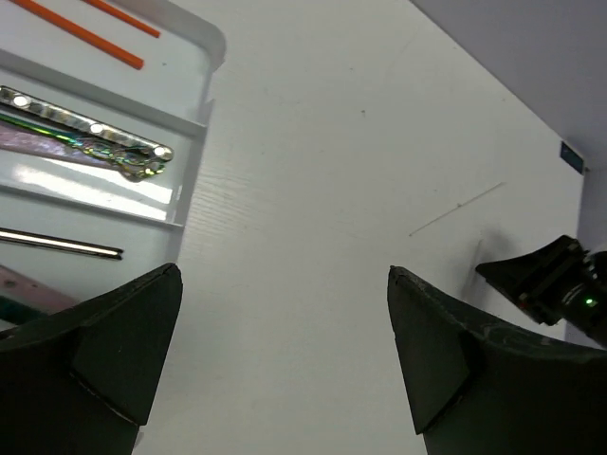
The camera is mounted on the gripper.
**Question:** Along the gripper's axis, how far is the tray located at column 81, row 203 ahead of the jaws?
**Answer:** 10.2 centimeters.

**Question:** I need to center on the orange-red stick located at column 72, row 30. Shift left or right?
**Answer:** Left.

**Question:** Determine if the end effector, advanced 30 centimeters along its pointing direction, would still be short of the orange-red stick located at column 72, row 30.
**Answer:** No.

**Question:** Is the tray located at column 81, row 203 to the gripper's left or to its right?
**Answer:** Left.

